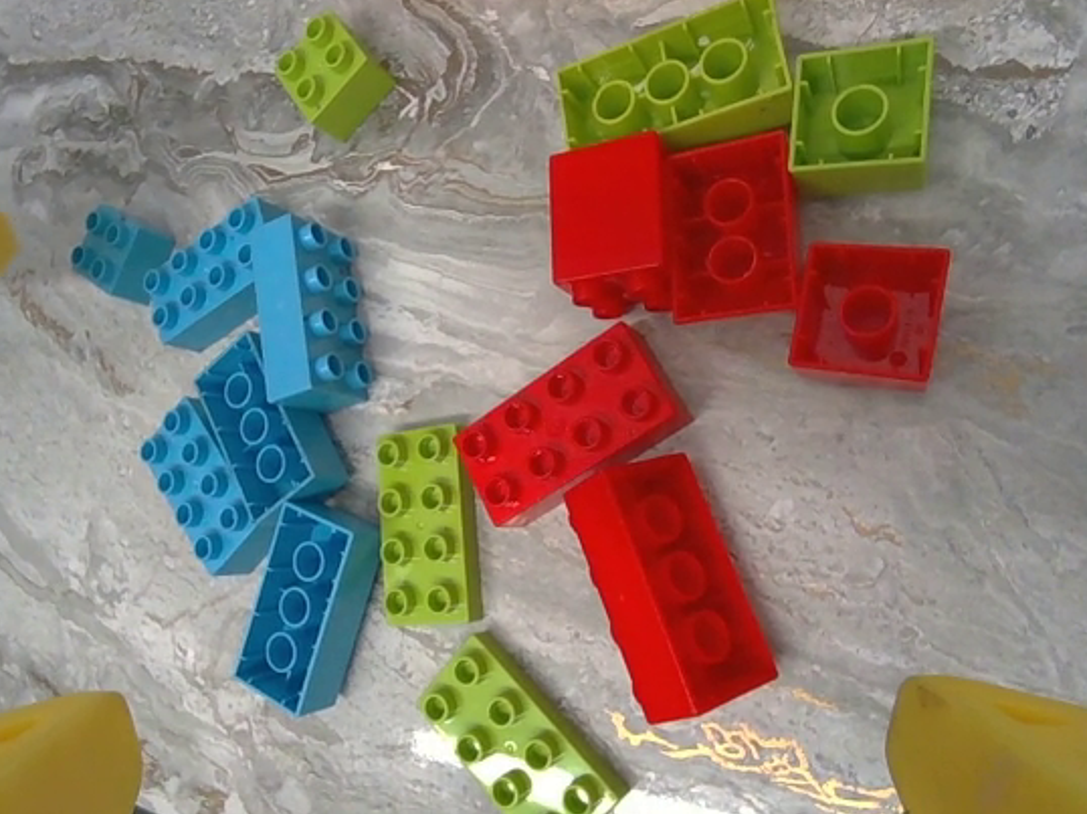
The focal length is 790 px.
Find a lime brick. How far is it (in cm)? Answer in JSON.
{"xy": [520, 748], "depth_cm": 23.2}
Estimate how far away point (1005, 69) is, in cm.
20.1
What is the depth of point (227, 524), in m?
0.281
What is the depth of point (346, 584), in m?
0.255
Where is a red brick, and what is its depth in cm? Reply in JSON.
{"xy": [667, 584], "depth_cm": 19.9}
